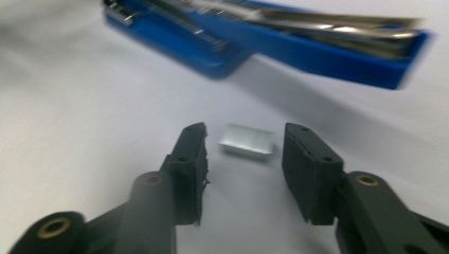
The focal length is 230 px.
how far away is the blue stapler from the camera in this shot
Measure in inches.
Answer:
about 5.4in
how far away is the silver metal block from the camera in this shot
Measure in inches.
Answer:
about 4.7in
